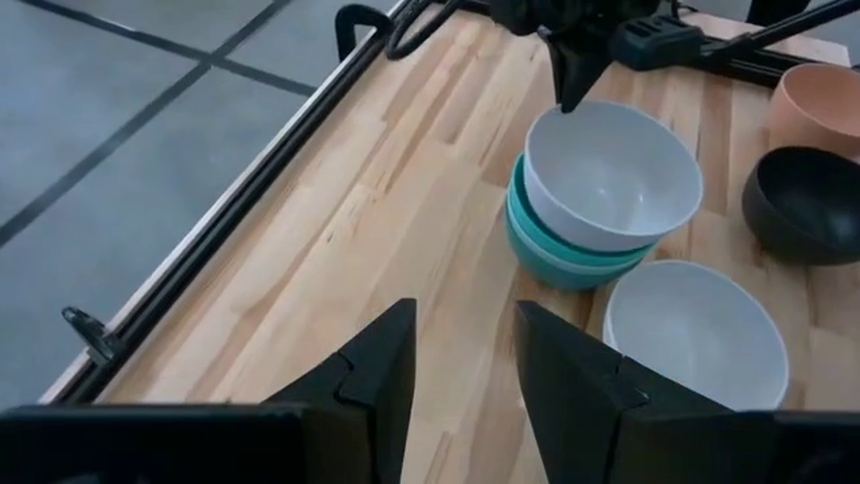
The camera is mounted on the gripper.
1. So in this frame, is the gripper off to the left or the right of the teal bowl at (562, 250)? Return JSON.
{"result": "left"}
2. If the camera stays put, does the white bowl at (613, 174) need to go right or left to end up horizontally centred? Return JSON.
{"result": "left"}
